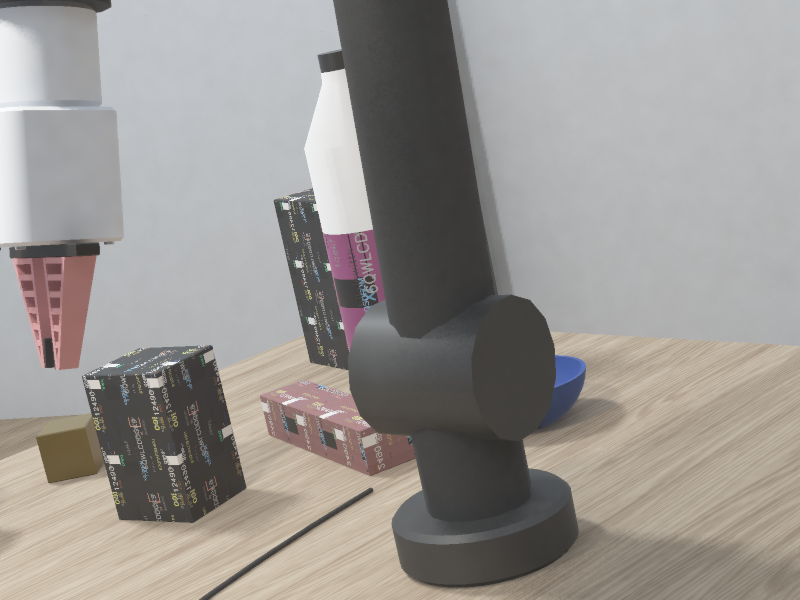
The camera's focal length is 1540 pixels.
Is the spot at [348, 429] less than 0.67 metres from the camera? True or false?
=> False
How far off is the box located at [332, 428] from whoever took this picture?
=> ~1.23 metres
Estimate how far the spot at [160, 77] lies from the box located at [332, 428] in the physical scene.
=> ~3.59 metres
What's the camera depth reading for the block located at [70, 448]?
=> ~1.34 metres
What distance separates the spot at [623, 68] from the camera?
=> ~4.05 metres
I want to know how far the spot at [348, 429] is from the block located at [70, 448].
=> ~0.29 metres
What depth would a depth sensor at the camera report for the spot at [54, 301]?
=> ~0.73 metres
Compare the depth of the spot at [105, 456] and the spot at [160, 77]; which is closer to the camera?
=> The spot at [105, 456]
